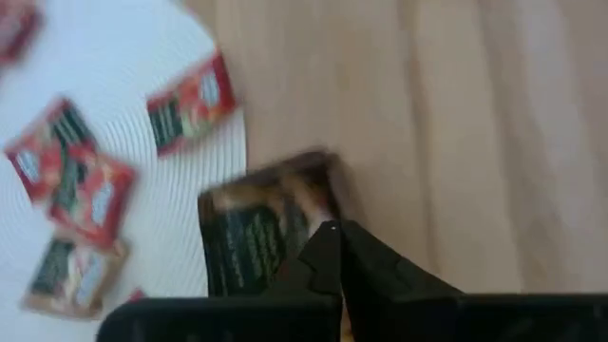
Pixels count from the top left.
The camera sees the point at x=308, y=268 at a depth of 0.069 meters.
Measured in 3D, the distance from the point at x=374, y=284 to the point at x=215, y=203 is 0.099 meters.
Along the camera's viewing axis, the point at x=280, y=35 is 0.224 meters out.
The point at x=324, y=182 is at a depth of 0.140 meters.
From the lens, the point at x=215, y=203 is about 0.145 meters away.
